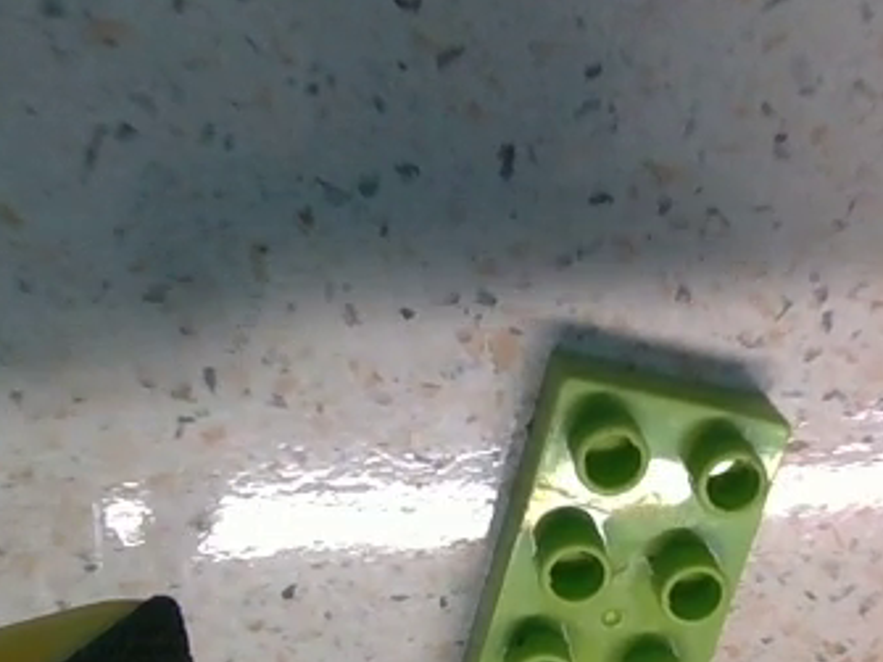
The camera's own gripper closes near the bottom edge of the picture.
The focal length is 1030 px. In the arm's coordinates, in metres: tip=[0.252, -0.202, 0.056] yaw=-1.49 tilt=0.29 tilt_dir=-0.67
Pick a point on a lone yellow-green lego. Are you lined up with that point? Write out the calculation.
Lone yellow-green lego: pixel (615, 600)
Spot straight below the gripper: (552, 475)
Gap right in the image ~ 0.009 m
Gap up in the image ~ -0.019 m
Image right, in the arm's axes = (cos(yaw), sin(yaw)) = (cos(-1.49), sin(-1.49)) = (0.081, -0.997)
Image up, in the arm's axes = (-sin(yaw), cos(yaw)) = (0.997, 0.081)
Move = gap right * image right + gap up * image up = 0.009 * (0.081, -0.997) + (-0.019) * (0.997, 0.081) = (-0.018, -0.011) m
Target = tip + move = (0.252, -0.202) + (-0.018, -0.011) = (0.234, -0.213) m
Length of the move = sqrt((-0.018)**2 + (-0.011)**2) = 0.021 m
Lined up (within 0.02 m)? 0.021 >= 0.02, so no
